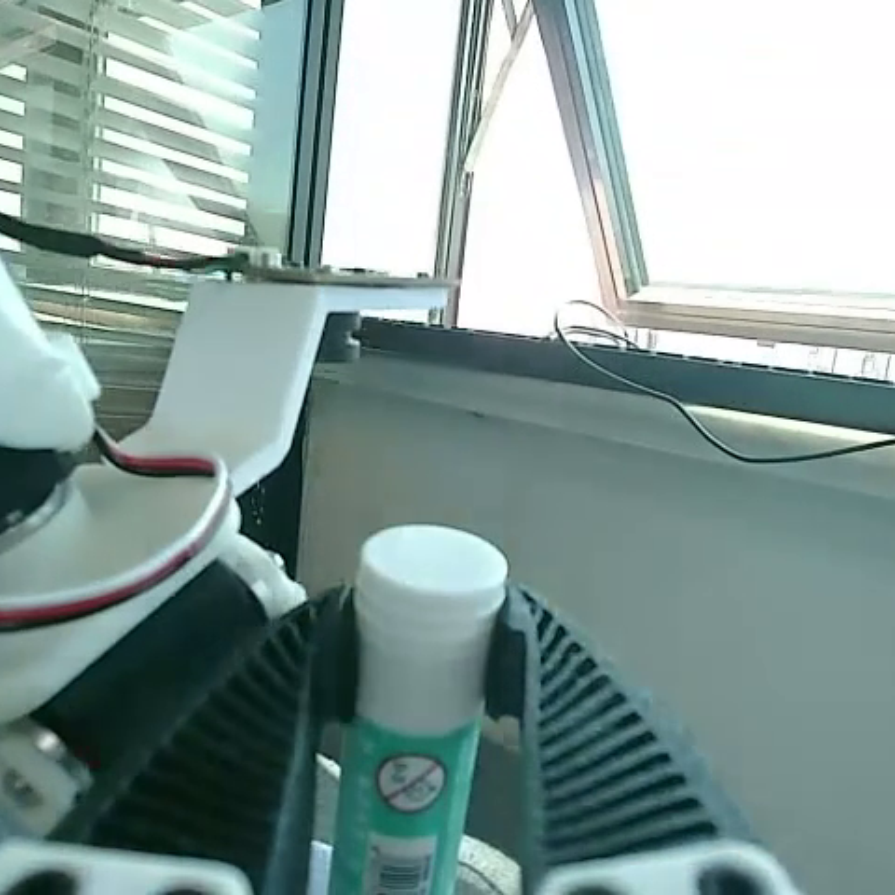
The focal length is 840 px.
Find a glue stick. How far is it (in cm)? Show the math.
Pixel: (429, 592)
Edges: (357, 707), (479, 719)
Size in the image = √((479 - 357)² + (719 - 707)²) = 123 px
Actual size ≈ 1.7 cm
Depth = focal length × actual size / size in the image = 840 × 1.7 / 123 = 11.6 cm
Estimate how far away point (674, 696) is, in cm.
50.8
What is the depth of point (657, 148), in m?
0.911
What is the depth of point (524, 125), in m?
0.890
